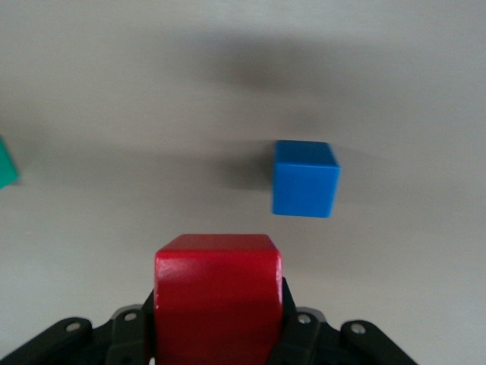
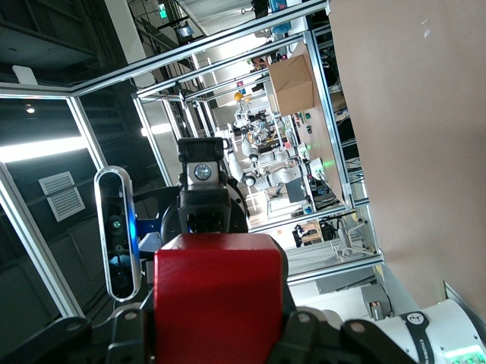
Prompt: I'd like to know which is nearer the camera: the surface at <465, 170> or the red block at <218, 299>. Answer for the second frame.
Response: The red block at <218, 299>

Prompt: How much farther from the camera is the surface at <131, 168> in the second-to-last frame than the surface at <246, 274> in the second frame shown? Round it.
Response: 17 centimeters

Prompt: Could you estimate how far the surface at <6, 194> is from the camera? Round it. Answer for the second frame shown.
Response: Approximately 83 centimeters

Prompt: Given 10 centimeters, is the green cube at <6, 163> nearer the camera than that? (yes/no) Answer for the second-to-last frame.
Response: No

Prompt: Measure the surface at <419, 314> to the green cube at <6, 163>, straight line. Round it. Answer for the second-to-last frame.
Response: Approximately 50 centimeters

